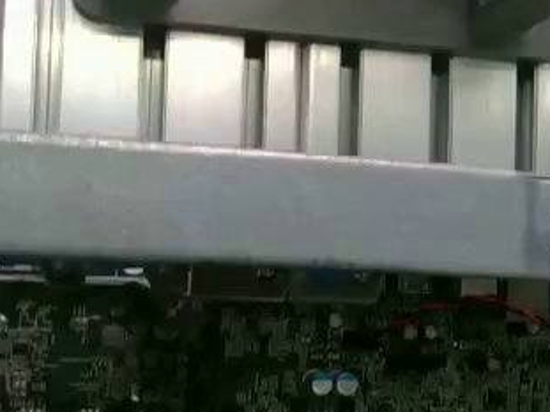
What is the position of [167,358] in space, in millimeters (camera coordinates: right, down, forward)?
(-38, 54, 241)

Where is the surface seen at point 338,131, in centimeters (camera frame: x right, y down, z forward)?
(2.5, -3.0, 29.0)

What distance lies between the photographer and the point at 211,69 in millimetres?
278

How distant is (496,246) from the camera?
10.9cm

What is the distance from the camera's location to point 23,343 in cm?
22.8

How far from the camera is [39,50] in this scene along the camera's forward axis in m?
0.262

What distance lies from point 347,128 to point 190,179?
20.1cm

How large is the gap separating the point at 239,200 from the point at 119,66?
0.187m

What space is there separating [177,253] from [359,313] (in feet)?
0.565

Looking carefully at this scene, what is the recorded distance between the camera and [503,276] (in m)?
0.110

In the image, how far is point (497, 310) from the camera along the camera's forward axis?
27.5cm

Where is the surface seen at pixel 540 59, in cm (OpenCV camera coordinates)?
(11.2, -6.2, 31.3)

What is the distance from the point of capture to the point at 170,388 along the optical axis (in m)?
0.239

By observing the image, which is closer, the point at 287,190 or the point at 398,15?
the point at 287,190

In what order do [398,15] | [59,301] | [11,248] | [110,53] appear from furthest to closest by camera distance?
1. [398,15]
2. [110,53]
3. [59,301]
4. [11,248]

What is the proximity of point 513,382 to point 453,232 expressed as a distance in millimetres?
191

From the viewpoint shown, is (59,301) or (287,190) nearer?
(287,190)

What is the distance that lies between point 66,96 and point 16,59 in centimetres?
2.3

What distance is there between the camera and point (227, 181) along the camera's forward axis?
0.098 meters

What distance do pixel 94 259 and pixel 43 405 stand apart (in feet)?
0.512

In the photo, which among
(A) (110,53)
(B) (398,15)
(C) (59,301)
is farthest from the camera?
(B) (398,15)

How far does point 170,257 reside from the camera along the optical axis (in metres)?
0.096

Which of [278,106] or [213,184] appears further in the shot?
[278,106]
